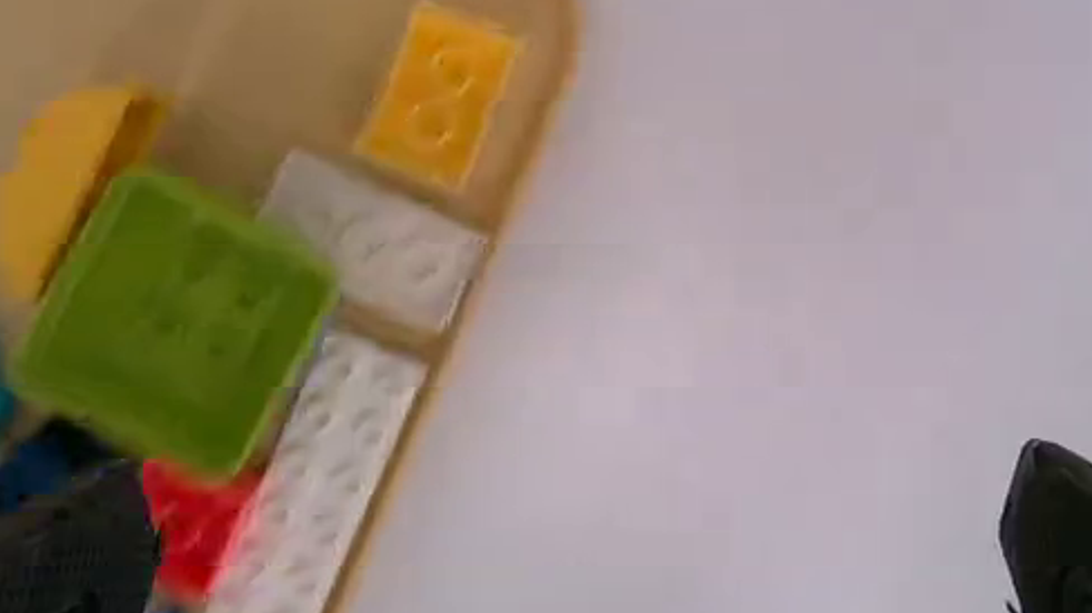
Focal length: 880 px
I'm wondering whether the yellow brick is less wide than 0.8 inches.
Nope
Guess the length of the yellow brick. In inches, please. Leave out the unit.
2.0
